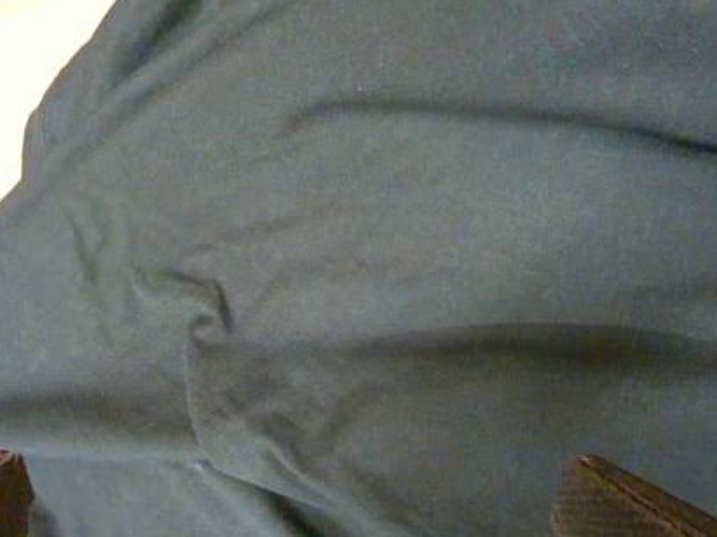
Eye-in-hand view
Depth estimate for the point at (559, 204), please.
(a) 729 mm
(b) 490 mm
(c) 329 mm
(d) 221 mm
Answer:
d
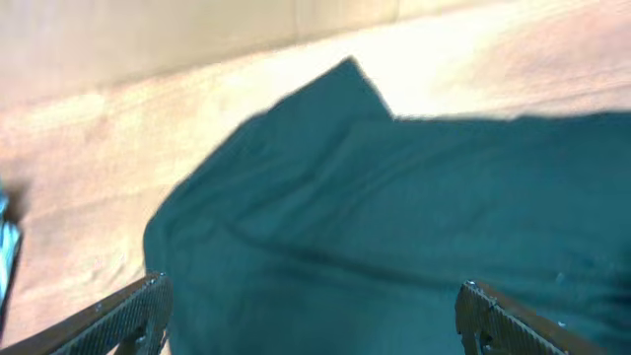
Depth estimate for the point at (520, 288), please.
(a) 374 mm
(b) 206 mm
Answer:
a
